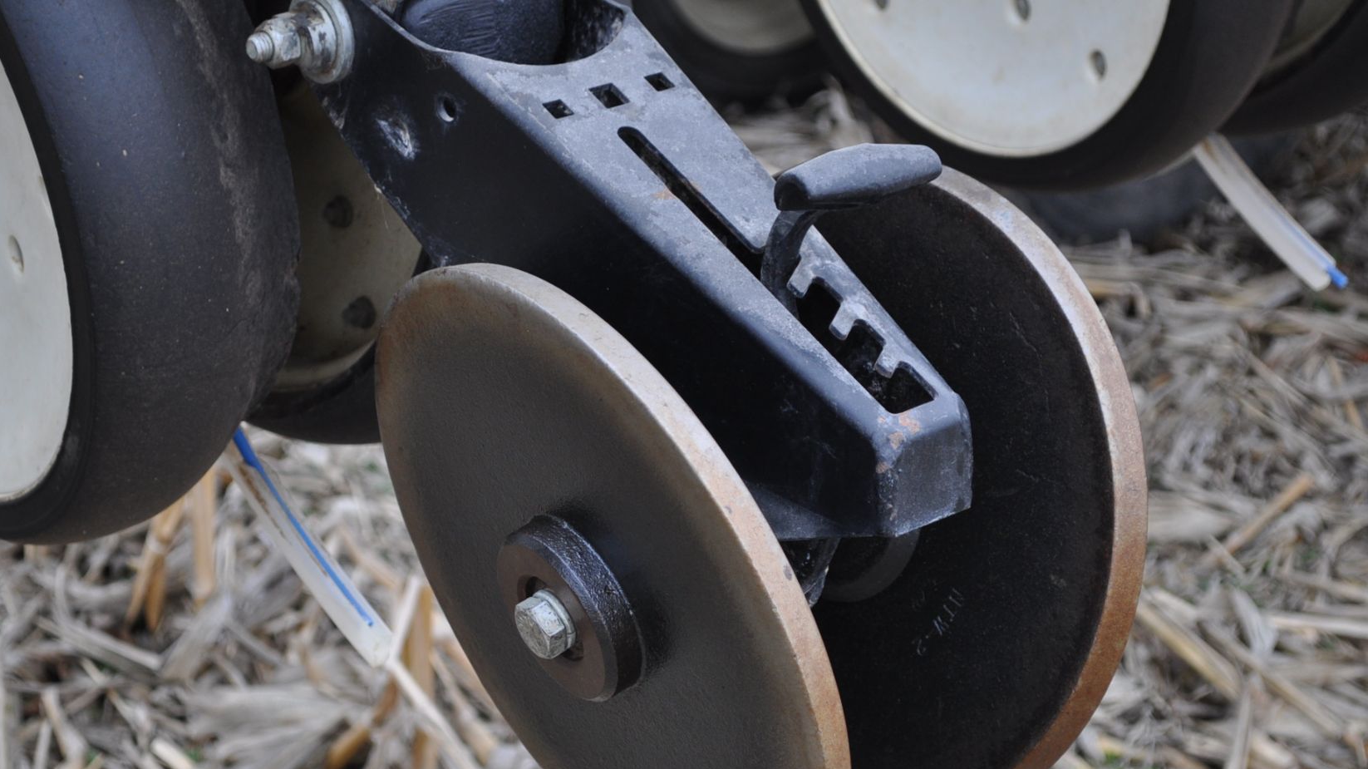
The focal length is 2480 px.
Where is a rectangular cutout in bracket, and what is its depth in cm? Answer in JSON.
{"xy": [690, 197], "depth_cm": 107.9}
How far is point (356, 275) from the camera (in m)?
1.297
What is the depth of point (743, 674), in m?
0.996
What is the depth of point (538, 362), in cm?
100.6
